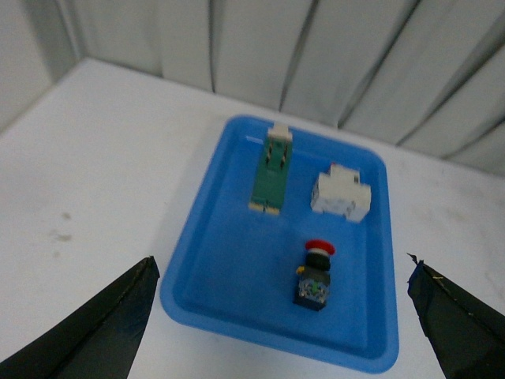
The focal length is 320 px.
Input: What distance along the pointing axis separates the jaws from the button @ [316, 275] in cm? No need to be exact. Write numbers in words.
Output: Eighteen centimetres
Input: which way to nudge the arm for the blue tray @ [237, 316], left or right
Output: Left
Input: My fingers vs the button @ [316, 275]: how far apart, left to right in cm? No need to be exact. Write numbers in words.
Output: Six centimetres right
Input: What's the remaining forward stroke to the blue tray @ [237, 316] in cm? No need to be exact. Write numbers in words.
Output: Sixteen centimetres
